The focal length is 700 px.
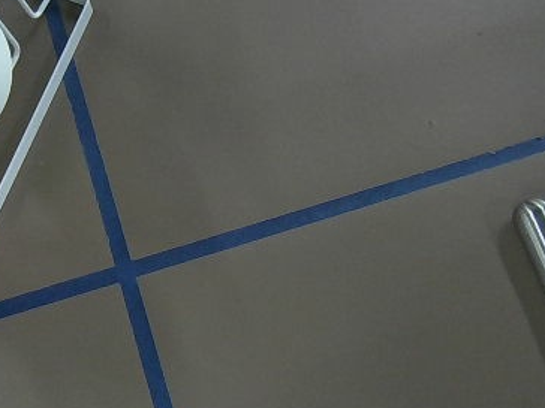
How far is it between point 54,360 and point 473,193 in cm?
26.4

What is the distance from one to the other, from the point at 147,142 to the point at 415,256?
173mm

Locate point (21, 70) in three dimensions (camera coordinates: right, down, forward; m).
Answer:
(-0.156, -0.083, 0.423)

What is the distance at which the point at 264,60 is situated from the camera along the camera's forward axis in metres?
0.439

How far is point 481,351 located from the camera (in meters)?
0.406

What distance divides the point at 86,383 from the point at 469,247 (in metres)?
0.235

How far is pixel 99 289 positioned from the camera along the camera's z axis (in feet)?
1.298

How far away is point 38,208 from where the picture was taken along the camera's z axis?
1.324 ft

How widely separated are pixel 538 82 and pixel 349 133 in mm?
126

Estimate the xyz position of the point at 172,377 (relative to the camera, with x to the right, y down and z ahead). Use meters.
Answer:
(-0.056, 0.097, 0.387)

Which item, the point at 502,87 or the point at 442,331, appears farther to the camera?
the point at 502,87

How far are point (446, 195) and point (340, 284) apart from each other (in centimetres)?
8.6

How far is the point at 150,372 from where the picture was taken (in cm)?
38.7

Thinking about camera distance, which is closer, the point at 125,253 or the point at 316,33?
the point at 125,253

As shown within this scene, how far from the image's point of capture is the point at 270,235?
412 mm

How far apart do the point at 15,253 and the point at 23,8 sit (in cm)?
15.9

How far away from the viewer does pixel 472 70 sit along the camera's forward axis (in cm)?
45.0

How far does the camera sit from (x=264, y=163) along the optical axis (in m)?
0.423

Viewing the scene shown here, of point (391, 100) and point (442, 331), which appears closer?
point (442, 331)

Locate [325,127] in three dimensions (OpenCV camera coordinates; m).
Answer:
(0.032, -0.047, 0.432)

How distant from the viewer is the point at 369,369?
398mm
